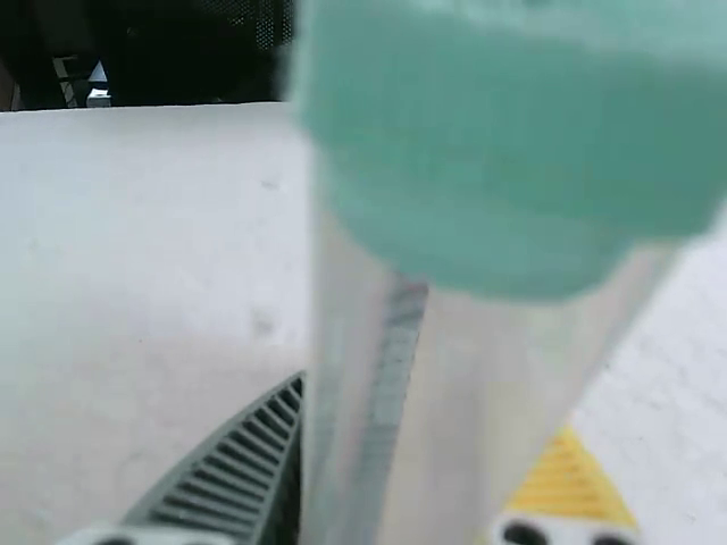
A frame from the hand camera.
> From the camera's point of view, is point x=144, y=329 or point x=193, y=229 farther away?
Point x=193, y=229.
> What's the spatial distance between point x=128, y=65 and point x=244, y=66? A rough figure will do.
5 inches.
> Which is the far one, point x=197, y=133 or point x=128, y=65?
Point x=128, y=65.
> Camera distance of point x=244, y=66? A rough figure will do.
22 inches.
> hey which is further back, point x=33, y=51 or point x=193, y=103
Point x=33, y=51.
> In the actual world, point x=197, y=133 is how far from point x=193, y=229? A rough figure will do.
5 inches.
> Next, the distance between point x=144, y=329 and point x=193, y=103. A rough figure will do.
16 inches.
